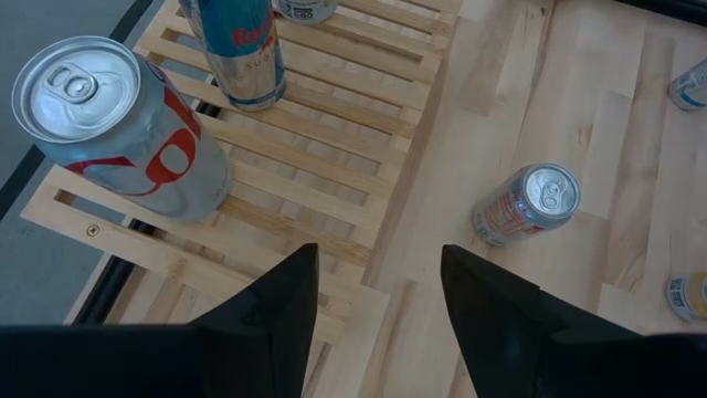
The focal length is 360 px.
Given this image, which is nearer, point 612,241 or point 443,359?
point 443,359

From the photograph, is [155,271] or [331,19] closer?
[155,271]

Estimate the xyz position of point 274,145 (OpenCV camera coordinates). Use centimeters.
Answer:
(-6.4, -4.5, 27.9)

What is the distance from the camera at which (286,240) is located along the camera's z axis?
0.262 meters

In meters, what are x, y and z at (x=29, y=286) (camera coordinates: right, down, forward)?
(-1.098, 0.283, 1.190)

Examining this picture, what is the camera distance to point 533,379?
0.064 m

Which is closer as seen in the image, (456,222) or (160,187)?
(160,187)

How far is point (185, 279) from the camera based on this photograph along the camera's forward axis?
0.818 feet

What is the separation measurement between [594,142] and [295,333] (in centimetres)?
54.0

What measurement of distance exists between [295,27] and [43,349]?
32.8cm

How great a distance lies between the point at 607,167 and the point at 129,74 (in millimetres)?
536

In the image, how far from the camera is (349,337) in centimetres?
40.0

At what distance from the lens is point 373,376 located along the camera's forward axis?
39.0 cm

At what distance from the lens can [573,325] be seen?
6.1 centimetres

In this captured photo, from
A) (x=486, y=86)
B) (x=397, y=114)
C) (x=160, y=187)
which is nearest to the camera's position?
(x=160, y=187)

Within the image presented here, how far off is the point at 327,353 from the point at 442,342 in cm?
13.0

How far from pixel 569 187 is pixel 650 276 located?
0.716 feet

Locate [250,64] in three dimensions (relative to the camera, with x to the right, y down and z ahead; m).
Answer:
(-0.070, -0.091, 0.235)

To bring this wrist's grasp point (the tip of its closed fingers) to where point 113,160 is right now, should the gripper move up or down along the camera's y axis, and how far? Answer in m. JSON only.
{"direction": "up", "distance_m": 0.038}

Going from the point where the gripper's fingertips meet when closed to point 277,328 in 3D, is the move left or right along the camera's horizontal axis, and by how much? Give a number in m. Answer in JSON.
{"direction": "left", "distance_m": 0.024}

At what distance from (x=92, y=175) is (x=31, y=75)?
0.156 feet

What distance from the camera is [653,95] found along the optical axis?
506 mm

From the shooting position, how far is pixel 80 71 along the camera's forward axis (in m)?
0.155

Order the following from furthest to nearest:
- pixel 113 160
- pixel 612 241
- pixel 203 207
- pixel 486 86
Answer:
pixel 486 86, pixel 612 241, pixel 203 207, pixel 113 160

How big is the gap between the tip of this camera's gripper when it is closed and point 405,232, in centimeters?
33.2

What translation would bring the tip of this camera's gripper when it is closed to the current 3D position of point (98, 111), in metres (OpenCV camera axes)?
(-0.121, -0.058, 0.042)

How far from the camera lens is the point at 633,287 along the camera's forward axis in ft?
1.400
